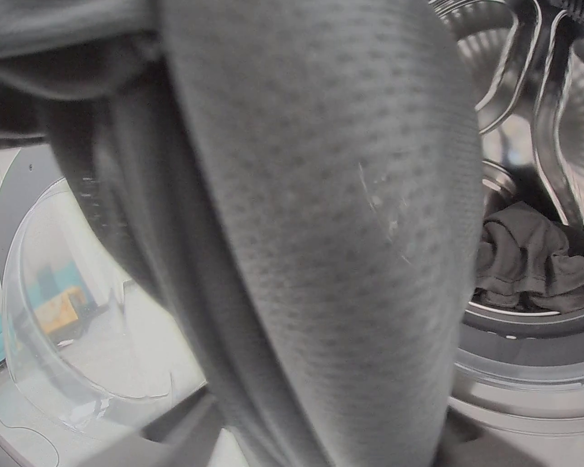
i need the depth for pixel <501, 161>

28.5 centimeters

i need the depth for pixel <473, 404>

16.4 centimeters

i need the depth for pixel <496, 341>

16.2 centimeters

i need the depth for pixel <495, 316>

18.6 centimeters

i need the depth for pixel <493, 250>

21.7 centimeters

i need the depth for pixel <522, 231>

19.0 centimeters

